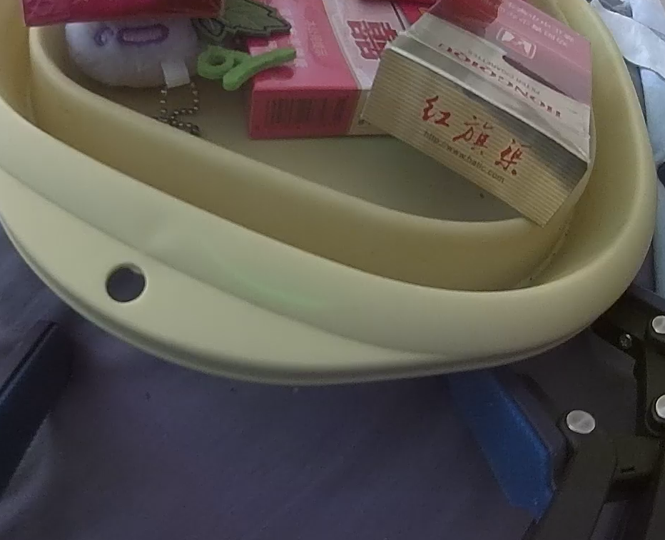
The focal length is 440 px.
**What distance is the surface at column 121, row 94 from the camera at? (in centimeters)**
Approx. 10.6 cm

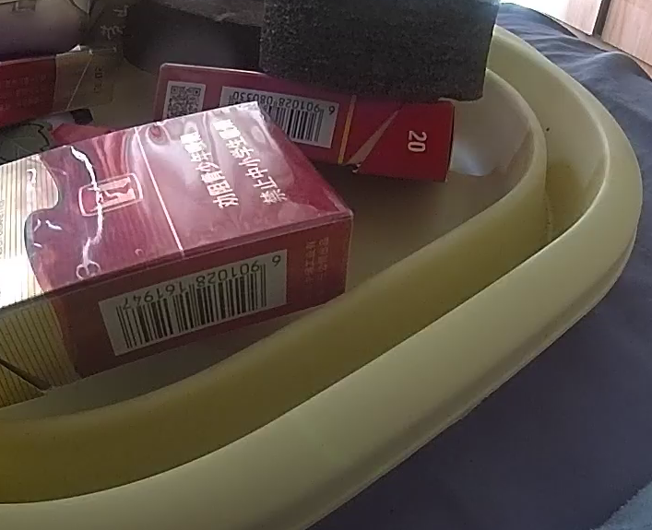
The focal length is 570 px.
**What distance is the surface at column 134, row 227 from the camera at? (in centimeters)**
Approx. 12.0 cm

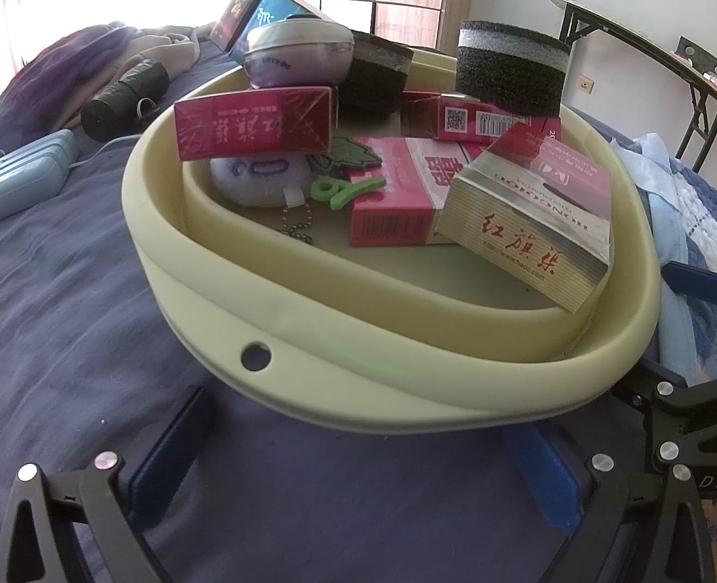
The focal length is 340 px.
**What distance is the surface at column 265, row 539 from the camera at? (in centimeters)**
Approx. 7.4 cm

